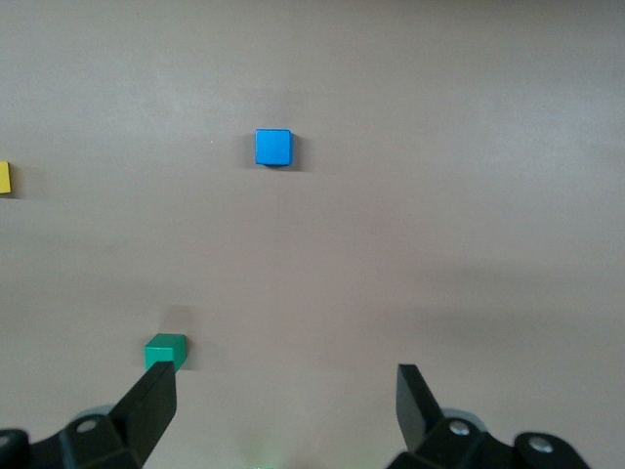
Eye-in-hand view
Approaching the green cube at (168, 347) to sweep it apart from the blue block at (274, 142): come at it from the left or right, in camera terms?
right

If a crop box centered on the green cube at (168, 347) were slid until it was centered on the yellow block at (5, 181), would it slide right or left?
left

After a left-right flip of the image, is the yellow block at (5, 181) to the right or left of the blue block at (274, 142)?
right

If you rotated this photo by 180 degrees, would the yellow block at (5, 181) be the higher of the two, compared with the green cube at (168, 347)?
no

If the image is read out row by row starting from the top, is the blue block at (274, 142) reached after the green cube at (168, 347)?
no

